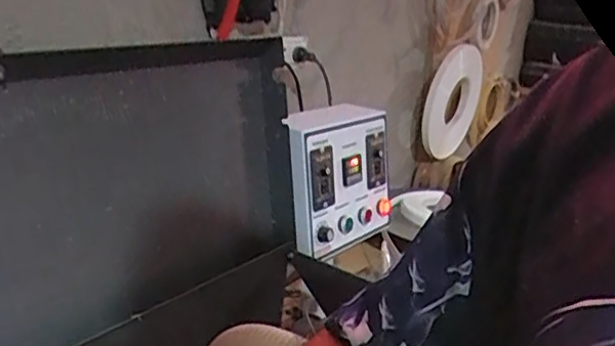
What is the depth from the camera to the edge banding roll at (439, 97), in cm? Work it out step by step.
Edges: (472, 44), (433, 158)
Actual size across the line of sight ~ 36.7 cm
Size in the image = sqrt((472 - 433)**2 + (158 - 44)**2) = 120 px
Focal length ~ 620 px
Distance from the camera = focal length * actual size / size in the image = 620 * 36.7 / 120 = 189.6 cm
